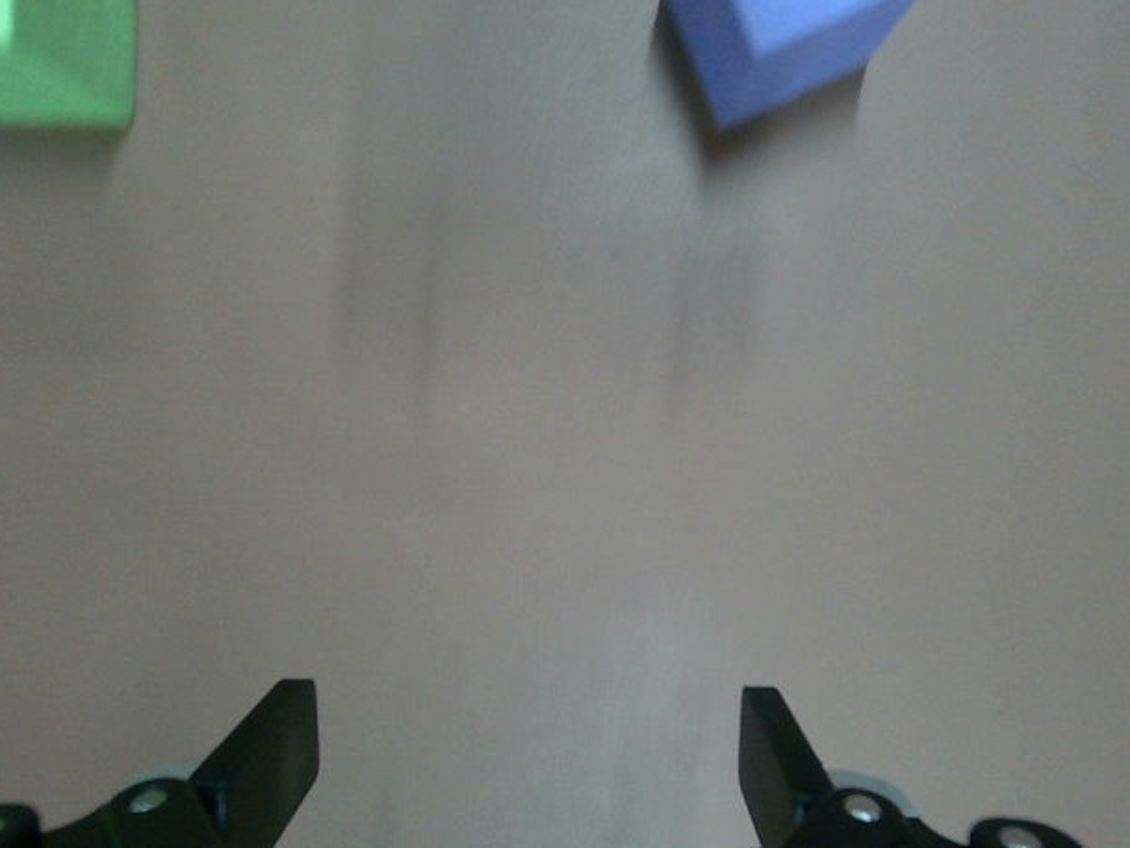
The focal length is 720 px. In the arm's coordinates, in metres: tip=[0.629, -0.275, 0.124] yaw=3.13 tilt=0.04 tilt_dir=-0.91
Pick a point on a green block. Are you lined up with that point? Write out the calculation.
Green block: at (51, 60)
Going straight down, the gripper lands at: (558, 585)
Gap right in the image ≈ -0.169 m
Gap up in the image ≈ 0.195 m
Image right, in the arm's axes = (cos(yaw), sin(yaw)) = (cos(3.13), sin(3.13)) = (-1.000, 0.012)
Image up, in the arm's axes = (-sin(yaw), cos(yaw)) = (-0.012, -1.000)
Move = gap right * image right + gap up * image up = -0.169 * (-1.000, 0.012) + 0.195 * (-0.012, -1.000) = (0.167, -0.197) m
New position = tip + move = (0.629, -0.275) + (0.167, -0.197) = (0.796, -0.472) m
Length of the move = sqrt(0.167^2 + (-0.197)^2) = 0.258 m
Lined up (within 0.02 m)? 0.258 >= 0.02, so no
